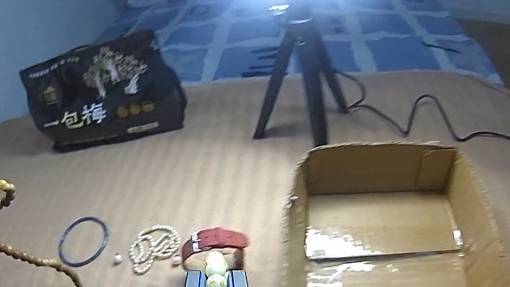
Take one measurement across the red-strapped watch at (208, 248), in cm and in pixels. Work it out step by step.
Real size ~ 5.6 cm
Edge pixels: (182, 250), (246, 247)
Apparent size = sqrt((246 - 182)**2 + (250 - 247)**2) = 64 px
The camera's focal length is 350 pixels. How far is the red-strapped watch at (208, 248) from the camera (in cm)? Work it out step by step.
Depth = focal length * real size / apparent size = 350 * 5.6 / 64 = 30.6 cm
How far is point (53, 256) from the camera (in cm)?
39.4
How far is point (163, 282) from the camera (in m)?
0.337
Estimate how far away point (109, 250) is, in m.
0.380
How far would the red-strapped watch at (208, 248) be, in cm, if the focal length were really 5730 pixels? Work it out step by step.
Depth = focal length * real size / apparent size = 5730 * 5.6 / 64 = 501.4 cm
